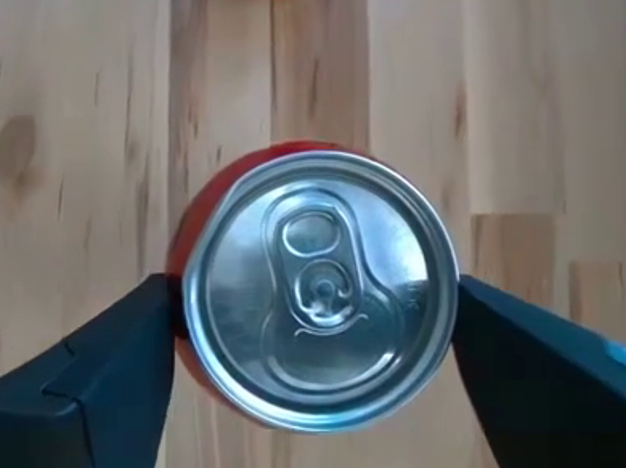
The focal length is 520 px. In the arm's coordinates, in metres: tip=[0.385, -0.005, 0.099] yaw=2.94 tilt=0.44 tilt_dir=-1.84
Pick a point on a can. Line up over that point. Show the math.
Can: pixel (310, 260)
Going straight down, the gripper lands at: (326, 296)
Error right in the picture ≈ -0.005 m
Error up in the picture ≈ 0.008 m
Picture right, in the arm's axes = (cos(yaw), sin(yaw)) = (cos(2.94), sin(2.94)) = (-0.980, 0.200)
Picture up, in the arm's axes = (-sin(yaw), cos(yaw)) = (-0.200, -0.980)
Move = error right × picture right + error up × picture up = -0.005 × (-0.980, 0.200) + 0.008 × (-0.200, -0.980) = (0.003, -0.009) m
Goal = tip + move = (0.385, -0.005) + (0.003, -0.009) = (0.388, -0.014) m
Length of the move = √(0.003² + (-0.009)²) = 0.009 m
Lined up before the move (within 0.02 m)? 0.009 < 0.02, so yes
